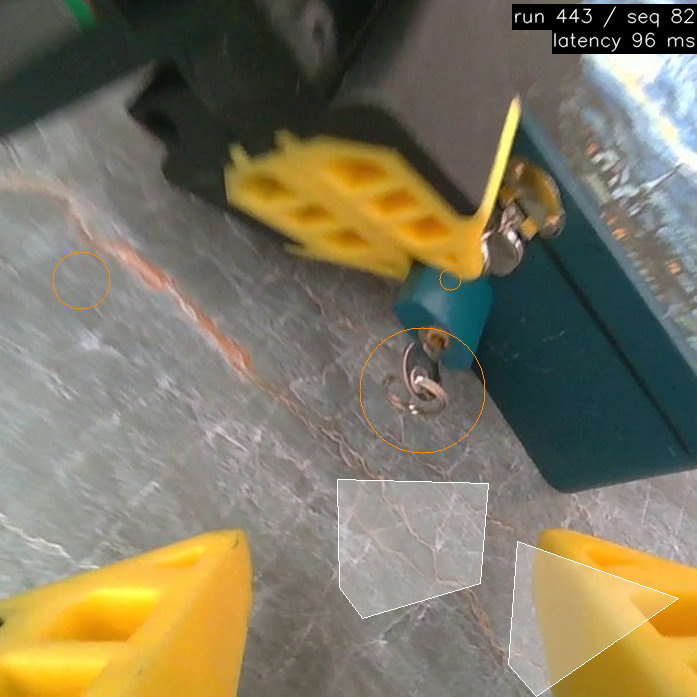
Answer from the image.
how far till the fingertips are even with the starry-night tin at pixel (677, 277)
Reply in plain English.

Approximately 6.3 cm.

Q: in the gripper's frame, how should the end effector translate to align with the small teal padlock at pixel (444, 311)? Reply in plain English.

Needs 1.3 cm to the right and 1.9 cm up to point at the small teal padlock at pixel (444, 311).

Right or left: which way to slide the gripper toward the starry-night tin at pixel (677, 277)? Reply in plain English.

It's right for the starry-night tin at pixel (677, 277).

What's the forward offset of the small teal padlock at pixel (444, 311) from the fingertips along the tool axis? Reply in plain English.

6.0 cm or so.

